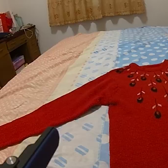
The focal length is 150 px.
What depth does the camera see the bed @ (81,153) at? 28 cm.
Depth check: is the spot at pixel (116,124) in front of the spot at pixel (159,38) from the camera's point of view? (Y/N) Y.
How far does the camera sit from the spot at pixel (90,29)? 214 cm.
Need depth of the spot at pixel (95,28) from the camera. 212 cm.
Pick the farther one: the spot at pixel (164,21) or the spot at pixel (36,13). The spot at pixel (36,13).
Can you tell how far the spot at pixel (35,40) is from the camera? 230 cm.
